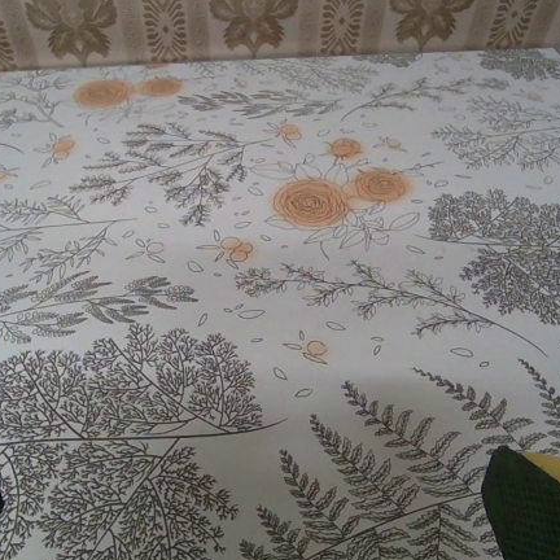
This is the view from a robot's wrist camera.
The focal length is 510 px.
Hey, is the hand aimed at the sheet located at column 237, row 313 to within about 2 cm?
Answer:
no
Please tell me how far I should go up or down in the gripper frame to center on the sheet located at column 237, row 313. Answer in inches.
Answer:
down by 1.3 in
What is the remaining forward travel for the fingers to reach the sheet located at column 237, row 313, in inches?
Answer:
5.0 in
